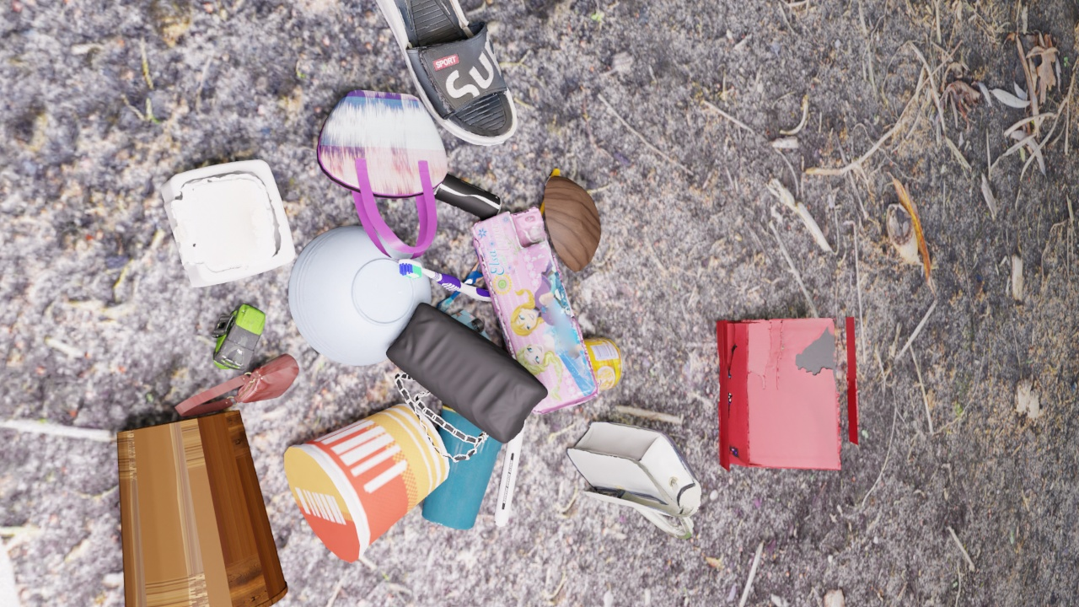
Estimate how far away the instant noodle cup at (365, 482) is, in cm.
77.3
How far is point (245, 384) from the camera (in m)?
0.696
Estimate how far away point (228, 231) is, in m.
0.660
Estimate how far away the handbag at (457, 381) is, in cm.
79.0
